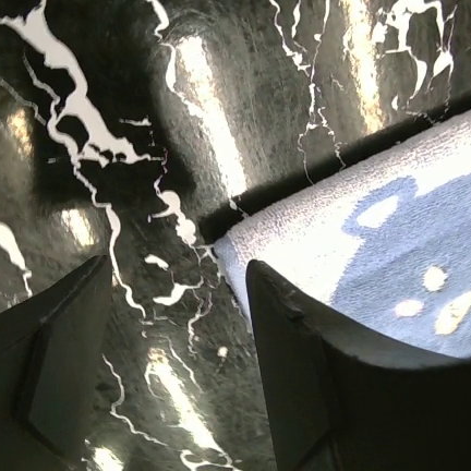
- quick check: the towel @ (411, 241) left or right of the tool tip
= right
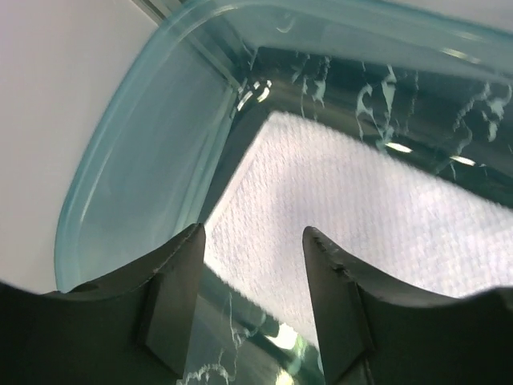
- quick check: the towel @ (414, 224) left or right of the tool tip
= right
